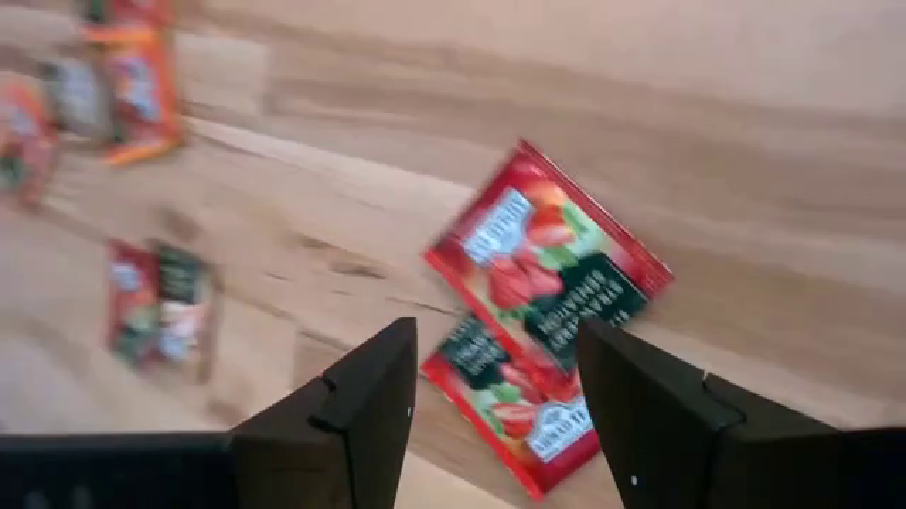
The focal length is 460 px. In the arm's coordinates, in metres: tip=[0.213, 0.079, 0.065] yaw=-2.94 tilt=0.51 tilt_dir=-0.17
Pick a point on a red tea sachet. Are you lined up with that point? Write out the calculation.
Red tea sachet: at (527, 412)
Spot straight below the gripper: (577, 275)
Offset right in the image ≈ -0.017 m
Offset up in the image ≈ -0.059 m
Image right, in the arm's axes = (cos(yaw), sin(yaw)) = (cos(-2.94), sin(-2.94)) = (-0.980, -0.200)
Image up, in the arm's axes = (-sin(yaw), cos(yaw)) = (0.200, -0.980)
Move = offset right * image right + offset up * image up = -0.017 * (-0.980, -0.200) + (-0.059) * (0.200, -0.980) = (0.005, 0.061) m
Goal = tip + move = (0.213, 0.079) + (0.005, 0.061) = (0.218, 0.140) m
Distance to move = sqrt(0.005^2 + 0.061^2) = 0.061 m
Lined up (within 0.02 m)? 0.061 >= 0.02, so no
